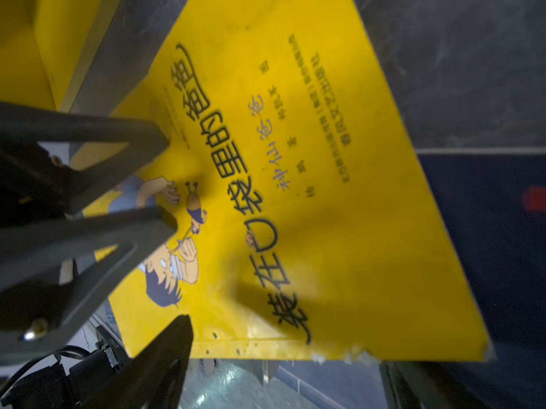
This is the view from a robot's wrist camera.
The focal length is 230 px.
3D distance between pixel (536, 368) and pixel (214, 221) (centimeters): 12
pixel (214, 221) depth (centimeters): 11
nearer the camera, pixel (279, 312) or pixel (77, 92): pixel (279, 312)
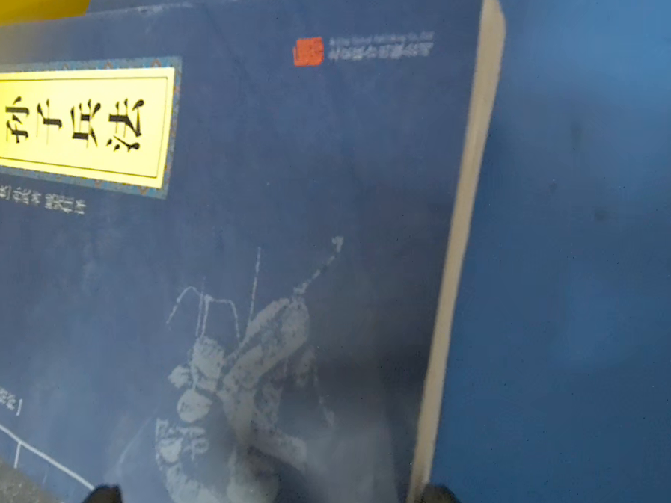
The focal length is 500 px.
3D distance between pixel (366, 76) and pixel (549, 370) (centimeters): 7
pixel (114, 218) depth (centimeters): 13
